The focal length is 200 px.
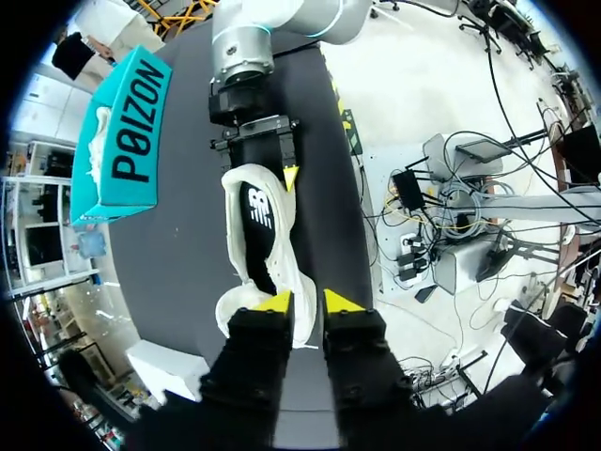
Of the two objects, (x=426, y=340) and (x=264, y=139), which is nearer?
(x=264, y=139)

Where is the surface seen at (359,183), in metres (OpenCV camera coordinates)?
(0.273, -0.189, 0.955)

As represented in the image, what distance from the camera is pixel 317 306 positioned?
0.318m

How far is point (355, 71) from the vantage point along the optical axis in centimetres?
100.6

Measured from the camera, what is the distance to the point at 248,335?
74 mm

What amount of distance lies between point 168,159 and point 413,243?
103.4 cm

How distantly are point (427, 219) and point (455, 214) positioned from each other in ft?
0.584

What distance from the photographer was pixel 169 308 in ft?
1.184

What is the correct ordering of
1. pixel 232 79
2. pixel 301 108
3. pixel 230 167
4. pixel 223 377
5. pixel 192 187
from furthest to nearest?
1. pixel 192 187
2. pixel 301 108
3. pixel 230 167
4. pixel 232 79
5. pixel 223 377

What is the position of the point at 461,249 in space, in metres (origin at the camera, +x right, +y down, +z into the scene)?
(0.740, 0.132, 0.712)

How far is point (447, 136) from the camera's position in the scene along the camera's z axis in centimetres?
66.1

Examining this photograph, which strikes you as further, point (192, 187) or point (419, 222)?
point (419, 222)

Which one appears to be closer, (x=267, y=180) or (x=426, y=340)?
(x=267, y=180)

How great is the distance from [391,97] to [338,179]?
3.613 feet

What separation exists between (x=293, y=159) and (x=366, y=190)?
2.480 feet

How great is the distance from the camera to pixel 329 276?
0.315 metres

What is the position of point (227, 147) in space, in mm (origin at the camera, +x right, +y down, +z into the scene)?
(-120, -114, 278)

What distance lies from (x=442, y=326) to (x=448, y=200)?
0.911 metres

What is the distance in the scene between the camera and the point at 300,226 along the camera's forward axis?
0.317m

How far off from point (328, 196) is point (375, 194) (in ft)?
2.300

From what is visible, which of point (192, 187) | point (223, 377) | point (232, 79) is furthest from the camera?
point (192, 187)

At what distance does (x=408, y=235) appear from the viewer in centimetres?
90.7

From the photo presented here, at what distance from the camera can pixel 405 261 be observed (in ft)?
2.926
